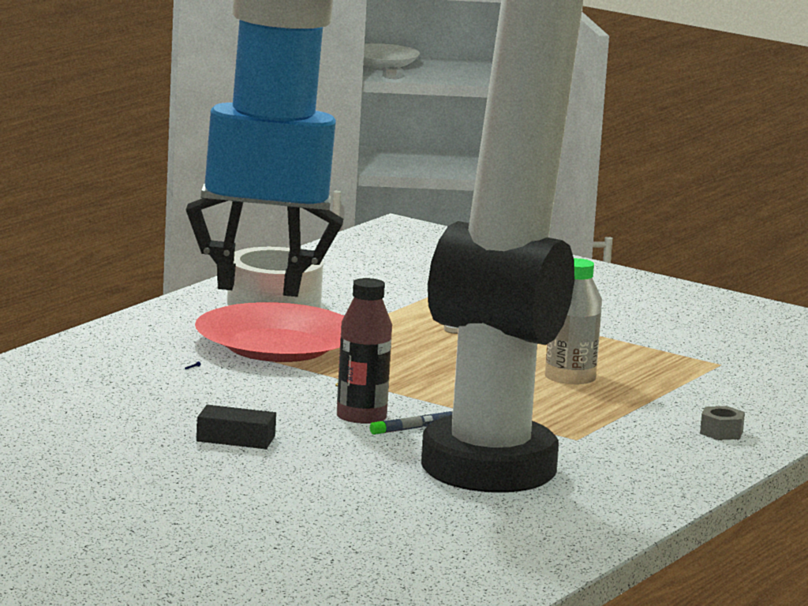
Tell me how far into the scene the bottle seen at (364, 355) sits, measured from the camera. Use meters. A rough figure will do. 2.9 m
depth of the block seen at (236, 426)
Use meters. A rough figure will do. 2.9 m
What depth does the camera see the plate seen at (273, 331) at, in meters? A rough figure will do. 3.2 m
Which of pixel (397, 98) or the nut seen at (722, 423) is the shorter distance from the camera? the nut seen at (722, 423)
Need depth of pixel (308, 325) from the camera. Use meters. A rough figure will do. 3.2 m
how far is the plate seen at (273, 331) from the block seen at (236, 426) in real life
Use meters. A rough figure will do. 0.3 m
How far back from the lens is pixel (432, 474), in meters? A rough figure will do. 2.8 m
